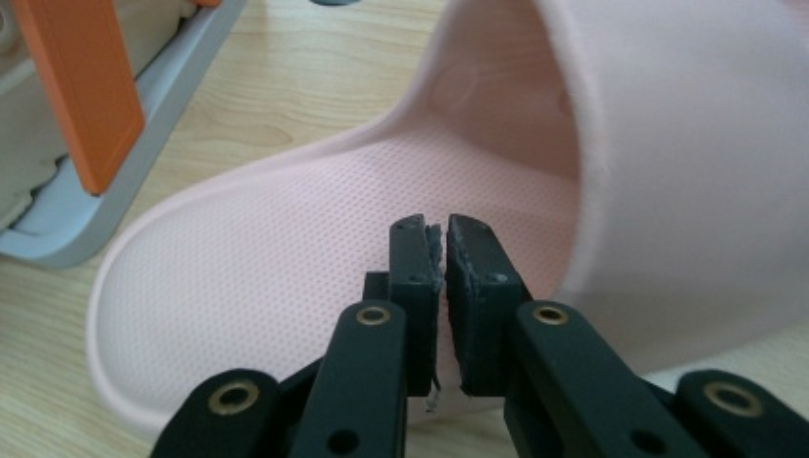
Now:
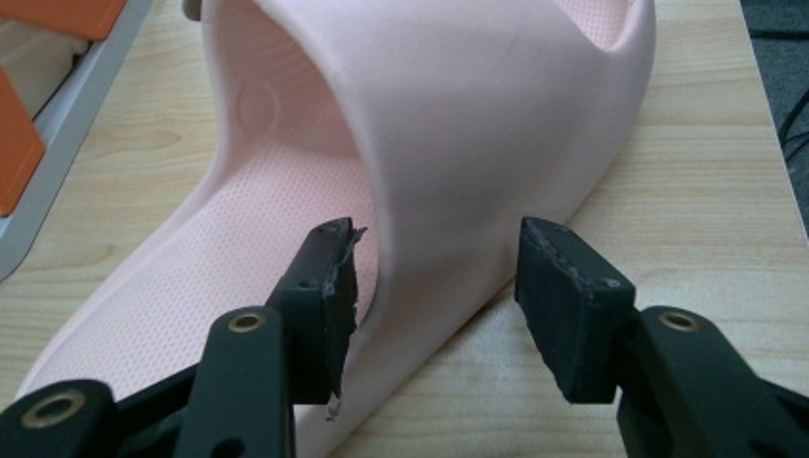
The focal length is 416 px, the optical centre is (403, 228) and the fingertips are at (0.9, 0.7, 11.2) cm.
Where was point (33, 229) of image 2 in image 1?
[119, 213]
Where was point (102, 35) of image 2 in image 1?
[213, 2]
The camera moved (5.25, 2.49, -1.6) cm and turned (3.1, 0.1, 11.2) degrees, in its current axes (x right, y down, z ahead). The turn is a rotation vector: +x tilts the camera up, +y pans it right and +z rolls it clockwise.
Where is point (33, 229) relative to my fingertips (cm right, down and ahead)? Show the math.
Match in image 1: (119, 213)
Lens distortion: small
Corrected for the turn = (119, 213) rotated by (-3.1, -0.1, -11.2) degrees = (122, 291)
Shift in x = 122 - 33 = 89 px
Pixels from centre = 122 - 403 = -281 px
Depth = (focal length * move right - pixels from centre * move ahead) / shift = (416 * 5.25 - (-281) * (-1.6)) / 89 = (2184 - 449.6) / 89 = 1734.4 / 89 = 19.5 cm
Right of the camera ~ -17.5 cm
Down from the camera ~ 0.1 cm
Offset = (right, down, depth) - fingertips = (-17.5, 0.1, 19.5) - (0.9, 0.7, 11.2) = (-18.4, -0.6, 8.3) cm
Would the fingertips close on that exact spot? no
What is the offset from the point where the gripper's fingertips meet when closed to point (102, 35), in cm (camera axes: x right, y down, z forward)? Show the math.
Match in image 1: (213, 2)
Lens distortion: small
Corrected for the turn = (213, 2) rotated by (-3.1, -0.1, -11.2) degrees = (180, 70)
Shift in x = 180 - 102 = 78 px
Pixels from centre = 180 - 403 = -223 px
Depth = (focal length * move right - pixels from centre * move ahead) / shift = (416 * 5.25 - (-223) * (-1.6)) / 78 = (2184 - 356.8) / 78 = 1827.2 / 78 = 23.4 cm
Right of the camera ~ -17.2 cm
Down from the camera ~ -10.9 cm
Offset = (right, down, depth) - fingertips = (-17.2, -10.9, 23.4) - (0.9, 0.7, 11.2) = (-18.1, -11.6, 12.2) cm
Would the fingertips close on that exact spot? no
